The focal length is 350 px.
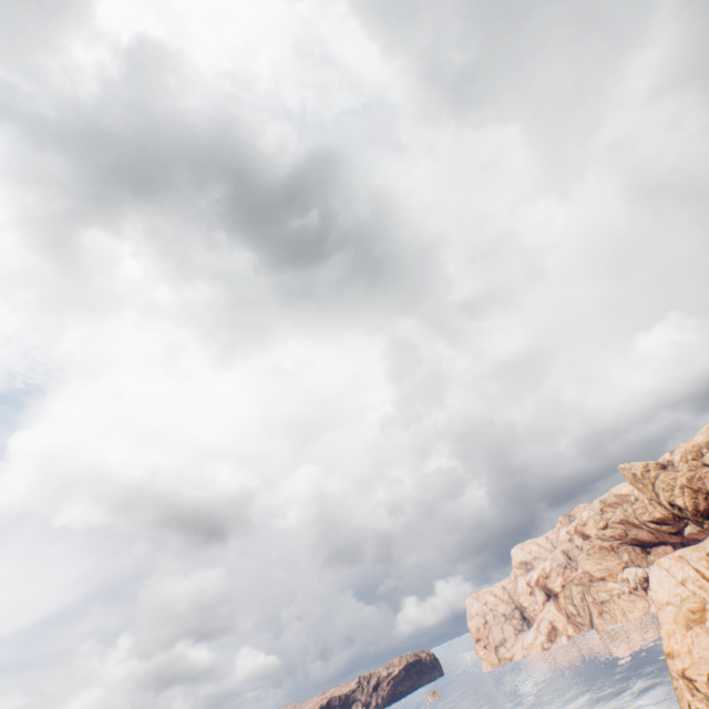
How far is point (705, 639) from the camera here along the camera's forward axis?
182 feet

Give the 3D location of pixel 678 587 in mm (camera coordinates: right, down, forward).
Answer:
(55415, 39880, 60625)

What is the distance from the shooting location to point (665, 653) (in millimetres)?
59188

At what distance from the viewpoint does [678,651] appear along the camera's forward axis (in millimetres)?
57844

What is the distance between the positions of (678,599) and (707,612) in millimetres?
4301

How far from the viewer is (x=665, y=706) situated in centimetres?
6400

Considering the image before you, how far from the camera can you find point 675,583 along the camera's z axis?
6125 cm

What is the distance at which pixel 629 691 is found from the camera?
75.9m

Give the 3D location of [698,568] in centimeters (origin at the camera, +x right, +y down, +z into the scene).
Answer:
(5546, 3456, 5716)

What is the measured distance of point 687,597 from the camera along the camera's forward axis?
58.8m

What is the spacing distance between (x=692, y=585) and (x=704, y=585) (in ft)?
7.59

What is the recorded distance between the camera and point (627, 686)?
3115 inches

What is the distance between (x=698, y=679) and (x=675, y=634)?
5615 mm

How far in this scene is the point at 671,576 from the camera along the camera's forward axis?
62188mm

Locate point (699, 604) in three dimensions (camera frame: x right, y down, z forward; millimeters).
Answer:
(55334, 40057, 56844)
